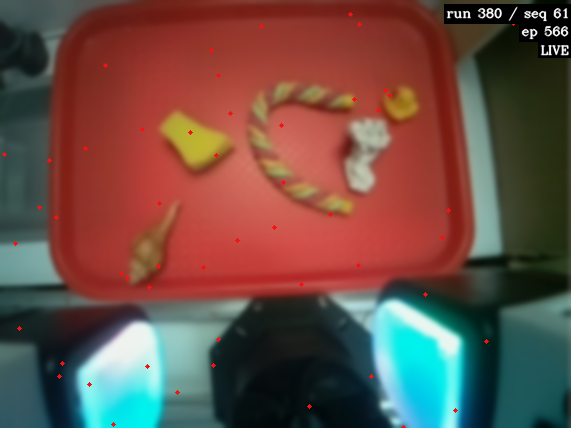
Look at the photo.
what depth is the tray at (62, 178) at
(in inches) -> 11.1
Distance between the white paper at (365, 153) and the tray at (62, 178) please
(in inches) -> 11.7
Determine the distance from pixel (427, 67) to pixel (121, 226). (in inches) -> 14.1
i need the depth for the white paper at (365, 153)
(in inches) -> 10.8
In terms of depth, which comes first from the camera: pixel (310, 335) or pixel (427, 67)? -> pixel (310, 335)
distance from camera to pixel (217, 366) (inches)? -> 10.4
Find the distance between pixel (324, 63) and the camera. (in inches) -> 11.8
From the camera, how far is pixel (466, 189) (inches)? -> 11.1
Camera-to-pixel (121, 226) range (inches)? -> 11.3
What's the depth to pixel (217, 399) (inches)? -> 10.1
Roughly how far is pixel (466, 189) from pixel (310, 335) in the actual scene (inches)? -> 8.1
